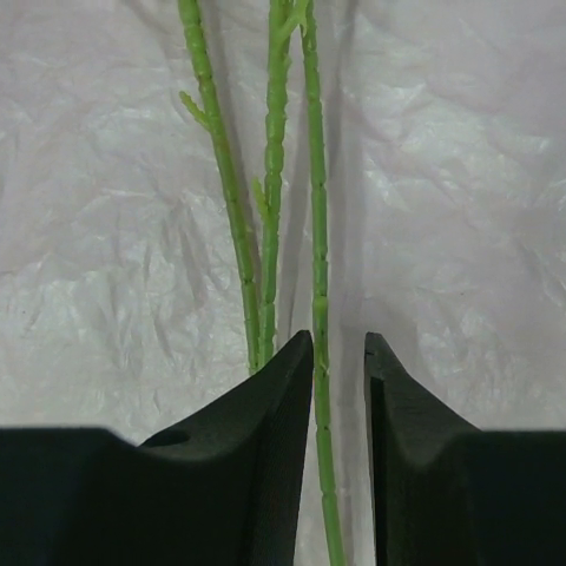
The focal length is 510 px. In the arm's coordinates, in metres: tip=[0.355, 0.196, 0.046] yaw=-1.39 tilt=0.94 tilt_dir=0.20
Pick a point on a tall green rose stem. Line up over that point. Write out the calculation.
Tall green rose stem: pixel (206, 117)
Spot straight below the gripper: (343, 343)
Error right in the image ~ -0.045 m
Error up in the image ~ 0.073 m
Image right, in the arm's axes = (cos(yaw), sin(yaw)) = (cos(-1.39), sin(-1.39)) = (0.180, -0.984)
Image up, in the arm's axes = (-sin(yaw), cos(yaw)) = (0.984, 0.180)
Move = error right * image right + error up * image up = -0.045 * (0.180, -0.984) + 0.073 * (0.984, 0.180) = (0.064, 0.057) m
Target = tip + move = (0.355, 0.196) + (0.064, 0.057) = (0.419, 0.253) m
Distance to move = sqrt(0.064**2 + 0.057**2) = 0.086 m
Lined up to begin with (within 0.02 m)? 0.086 >= 0.02, so no
